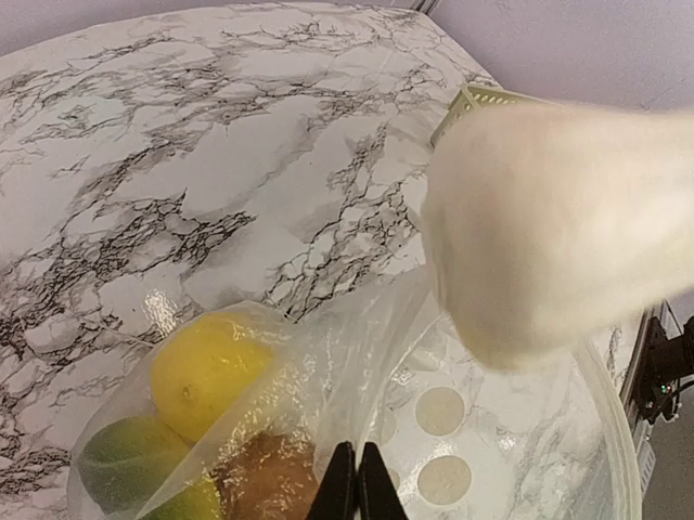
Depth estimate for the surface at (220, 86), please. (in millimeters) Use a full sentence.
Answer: Looking through the camera, the surface at (220, 86) is about 309 mm away.
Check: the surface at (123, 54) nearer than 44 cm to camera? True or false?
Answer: true
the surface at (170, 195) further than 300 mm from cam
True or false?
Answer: false
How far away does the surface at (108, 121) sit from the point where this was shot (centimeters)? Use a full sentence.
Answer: The surface at (108, 121) sits 24.5 cm from the camera.
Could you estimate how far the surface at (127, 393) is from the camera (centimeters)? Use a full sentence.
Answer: Looking through the camera, the surface at (127, 393) is about 17.8 cm away.
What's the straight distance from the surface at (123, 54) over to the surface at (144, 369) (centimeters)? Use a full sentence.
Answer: Measured in 3D, the distance from the surface at (123, 54) to the surface at (144, 369) is 31.4 cm.
